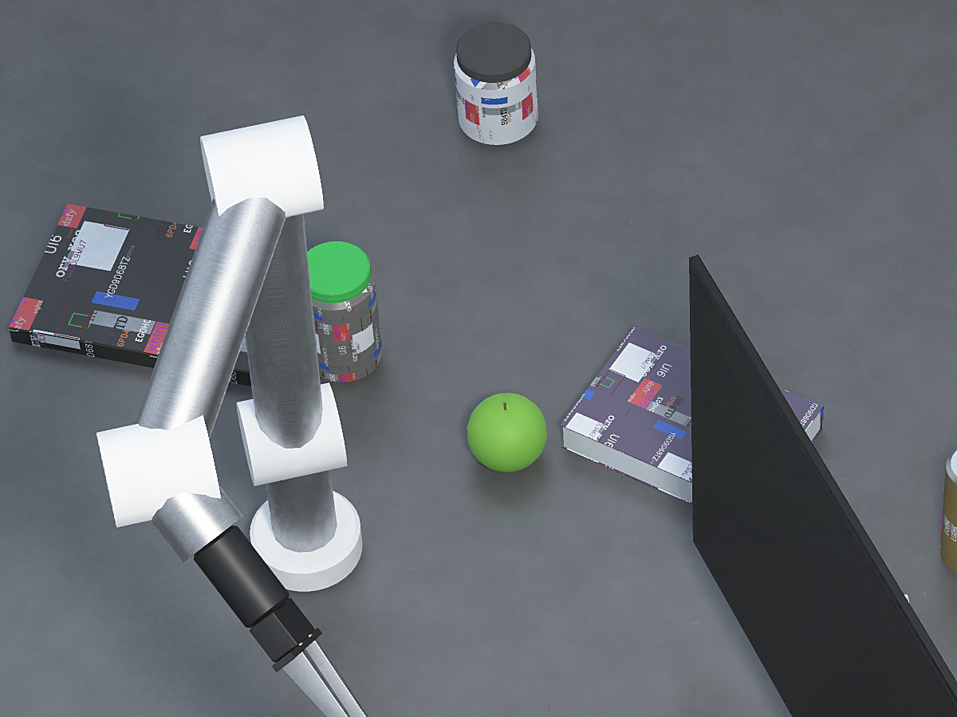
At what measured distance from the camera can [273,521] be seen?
3425mm

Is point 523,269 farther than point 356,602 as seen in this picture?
Yes

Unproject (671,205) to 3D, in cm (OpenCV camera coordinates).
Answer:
(19.2, -15.1, 373.8)

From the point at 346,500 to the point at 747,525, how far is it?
479 millimetres

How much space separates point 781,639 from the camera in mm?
3159

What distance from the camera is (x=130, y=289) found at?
12.058 ft

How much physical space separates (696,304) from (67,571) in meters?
0.731

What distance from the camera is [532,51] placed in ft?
12.359

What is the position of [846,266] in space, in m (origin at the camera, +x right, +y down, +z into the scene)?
(0.358, -0.090, 3.674)

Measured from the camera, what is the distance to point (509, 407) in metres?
3.492

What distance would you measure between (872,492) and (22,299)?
33.42 inches

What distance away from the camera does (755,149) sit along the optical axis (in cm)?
378.2

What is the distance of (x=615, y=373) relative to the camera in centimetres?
355.8

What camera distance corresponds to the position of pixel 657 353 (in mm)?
3571

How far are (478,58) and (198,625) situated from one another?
2.200 ft

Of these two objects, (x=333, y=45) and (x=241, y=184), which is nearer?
(x=241, y=184)

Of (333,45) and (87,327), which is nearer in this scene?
(87,327)
